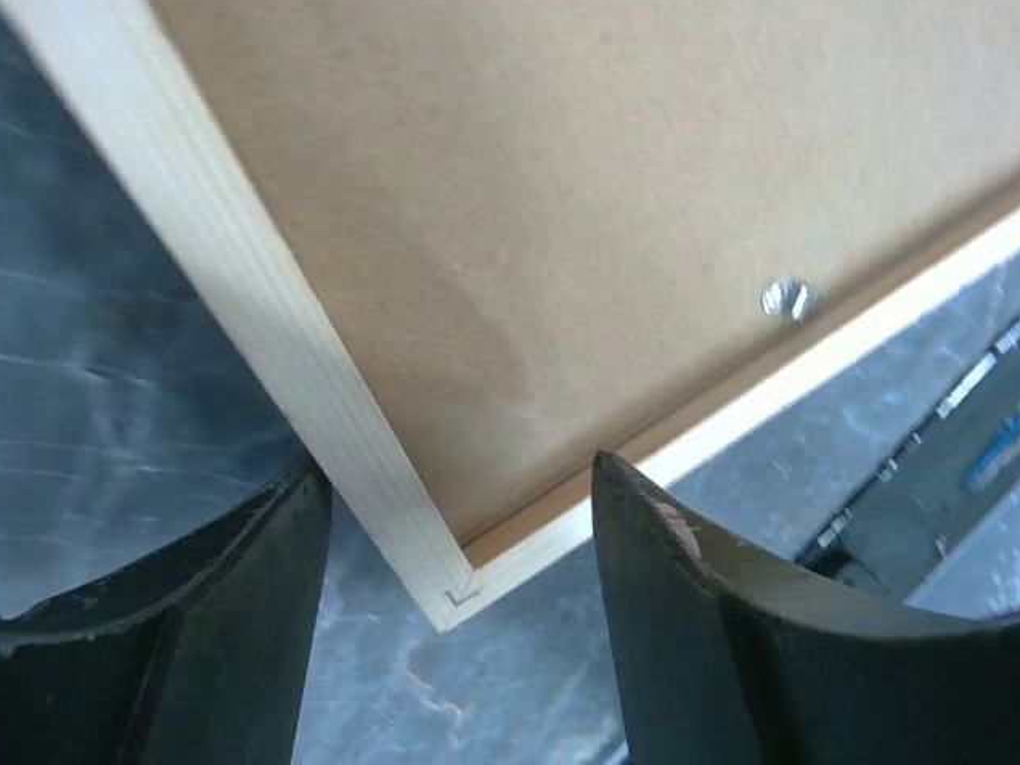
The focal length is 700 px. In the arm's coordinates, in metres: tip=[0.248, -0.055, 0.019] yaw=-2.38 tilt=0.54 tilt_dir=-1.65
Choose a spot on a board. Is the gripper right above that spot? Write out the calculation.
Board: at (484, 193)
Where the gripper would land: (446, 449)
Error right in the picture ≈ 0.009 m
Error up in the picture ≈ 0.057 m
Picture right, in the arm's axes = (cos(yaw), sin(yaw)) = (cos(-2.38), sin(-2.38)) = (-0.724, -0.690)
Picture up, in the arm's axes = (-sin(yaw), cos(yaw)) = (0.690, -0.724)
Move = error right × picture right + error up × picture up = 0.009 × (-0.724, -0.690) + 0.057 × (0.690, -0.724) = (0.033, -0.047) m
Target = tip + move = (0.248, -0.055) + (0.033, -0.047) = (0.281, -0.102) m
Length of the move = √(0.033² + (-0.047)²) = 0.057 m
Lined up (within 0.02 m)? 0.057 ≥ 0.02, so no
